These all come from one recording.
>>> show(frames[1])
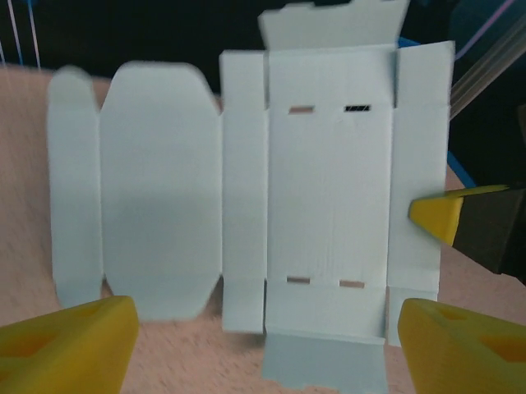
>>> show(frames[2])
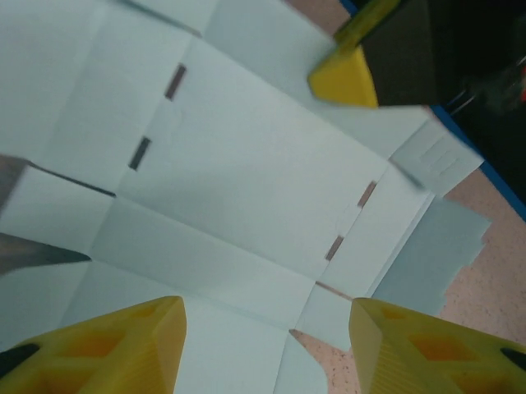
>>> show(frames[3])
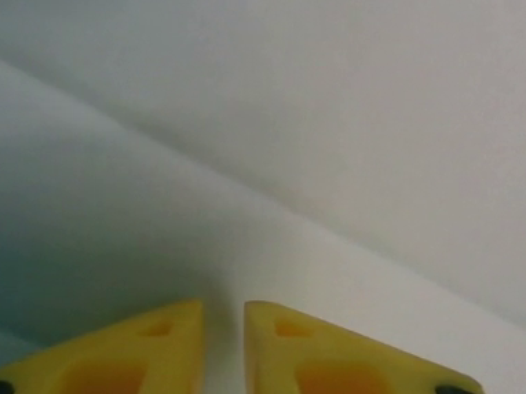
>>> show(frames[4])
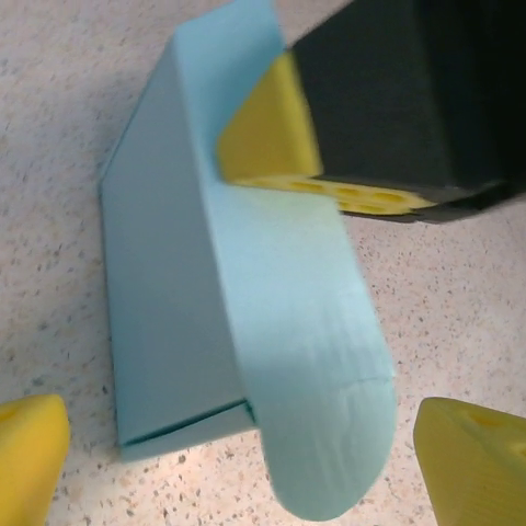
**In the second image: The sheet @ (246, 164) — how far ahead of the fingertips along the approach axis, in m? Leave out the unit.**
0.122

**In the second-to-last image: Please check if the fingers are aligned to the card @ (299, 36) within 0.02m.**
no

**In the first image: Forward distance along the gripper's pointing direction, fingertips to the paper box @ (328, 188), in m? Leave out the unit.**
0.170

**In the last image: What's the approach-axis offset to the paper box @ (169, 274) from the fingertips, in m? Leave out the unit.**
0.070

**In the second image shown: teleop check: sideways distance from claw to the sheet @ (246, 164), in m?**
left: 0.014

